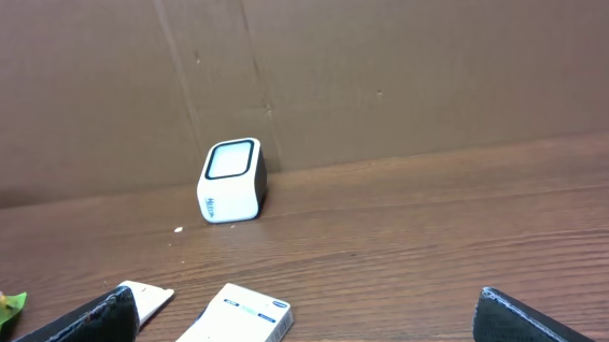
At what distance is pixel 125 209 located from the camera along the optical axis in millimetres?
644

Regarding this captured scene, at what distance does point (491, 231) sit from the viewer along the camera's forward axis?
0.386 m

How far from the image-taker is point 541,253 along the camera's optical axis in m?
0.343

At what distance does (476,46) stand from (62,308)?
26.30 inches

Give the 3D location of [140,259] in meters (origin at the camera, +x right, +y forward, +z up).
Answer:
(-0.227, 0.477, -0.123)

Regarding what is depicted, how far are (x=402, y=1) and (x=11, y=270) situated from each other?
71.7 cm

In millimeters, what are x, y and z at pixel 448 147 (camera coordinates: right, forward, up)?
(248, 604, 40)

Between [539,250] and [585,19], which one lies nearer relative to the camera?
[539,250]

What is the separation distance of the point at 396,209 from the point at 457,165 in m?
0.152

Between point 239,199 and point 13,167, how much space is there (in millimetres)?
587

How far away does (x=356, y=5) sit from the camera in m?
0.534

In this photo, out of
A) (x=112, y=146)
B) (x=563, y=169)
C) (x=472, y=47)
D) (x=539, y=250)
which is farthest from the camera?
(x=112, y=146)

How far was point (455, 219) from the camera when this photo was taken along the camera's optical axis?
420 millimetres

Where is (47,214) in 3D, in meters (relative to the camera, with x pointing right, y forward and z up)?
(-0.523, 0.700, -0.089)

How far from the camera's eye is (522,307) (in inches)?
3.07

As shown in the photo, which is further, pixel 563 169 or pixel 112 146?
pixel 112 146

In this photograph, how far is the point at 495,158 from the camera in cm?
53.9

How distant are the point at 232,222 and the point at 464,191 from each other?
33.1 centimetres

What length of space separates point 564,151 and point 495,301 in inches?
21.79

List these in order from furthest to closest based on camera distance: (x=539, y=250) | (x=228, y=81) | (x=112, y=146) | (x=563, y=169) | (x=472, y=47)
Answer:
(x=112, y=146)
(x=228, y=81)
(x=472, y=47)
(x=563, y=169)
(x=539, y=250)

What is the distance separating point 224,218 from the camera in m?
0.522

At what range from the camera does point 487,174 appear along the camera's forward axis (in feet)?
1.639
